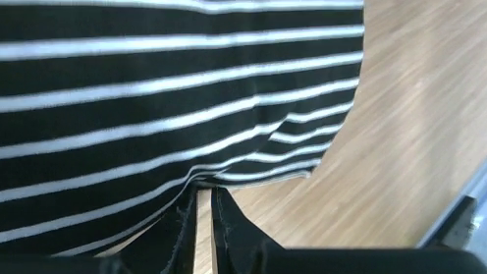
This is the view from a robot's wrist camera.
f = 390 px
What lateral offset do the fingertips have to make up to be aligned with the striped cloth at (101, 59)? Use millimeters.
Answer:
Left: 26 millimeters.
